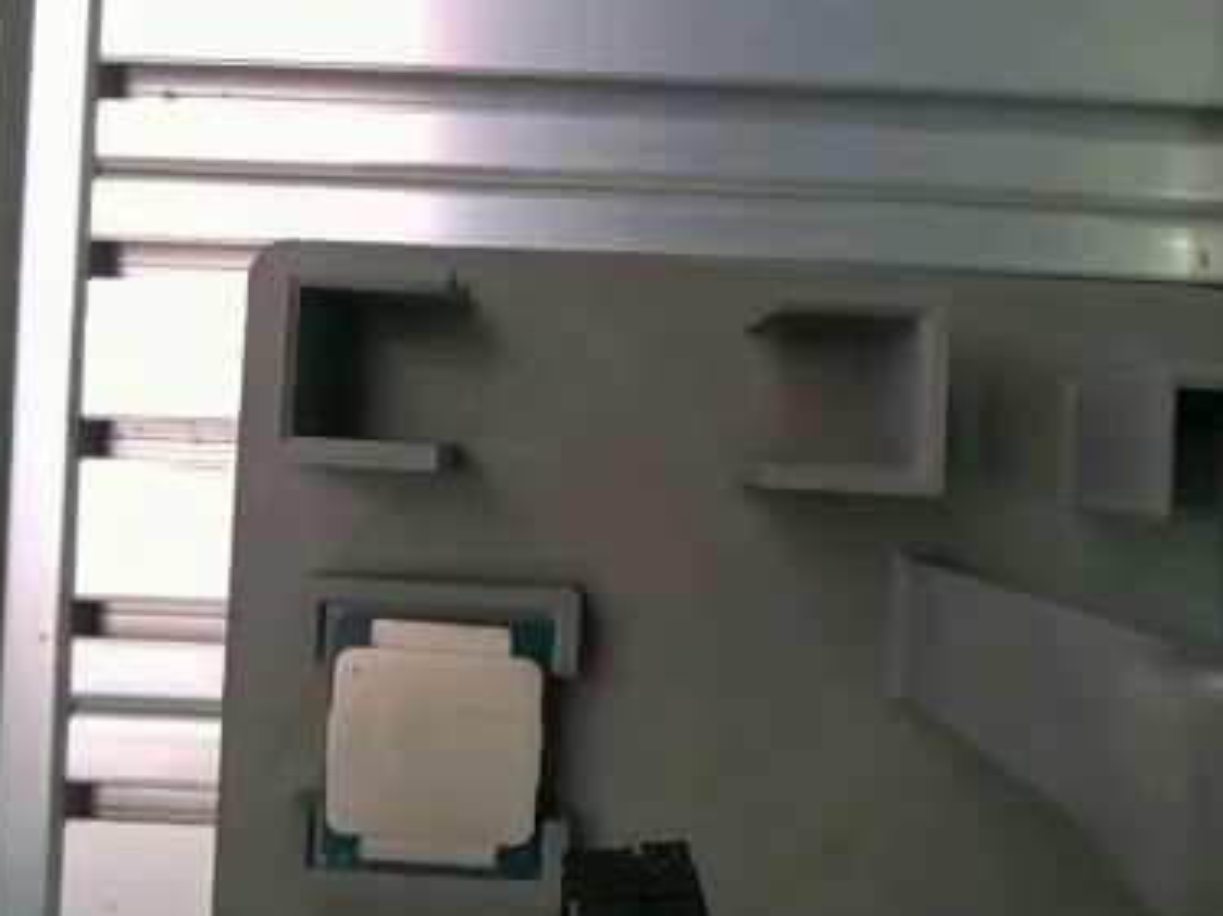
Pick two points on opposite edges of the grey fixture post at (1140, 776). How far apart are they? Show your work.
Real size ~ 2.7 cm
Endpoints: (1119, 875), (1171, 640)
Size in pixels = sqrt((1171 - 1119)**2 + (875 - 640)**2) = 241 px
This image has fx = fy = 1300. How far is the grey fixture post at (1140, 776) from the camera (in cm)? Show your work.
Distance from the camera = focal length * real size / size in pixels = 1300 * 2.7 / 241 = 14.6 cm
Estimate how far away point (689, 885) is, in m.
0.147
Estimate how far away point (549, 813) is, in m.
0.275
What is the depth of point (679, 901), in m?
0.143
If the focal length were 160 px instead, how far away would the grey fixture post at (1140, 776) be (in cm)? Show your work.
Distance from the camera = focal length * real size / size in pixels = 160 * 2.7 / 241 = 1.8 cm
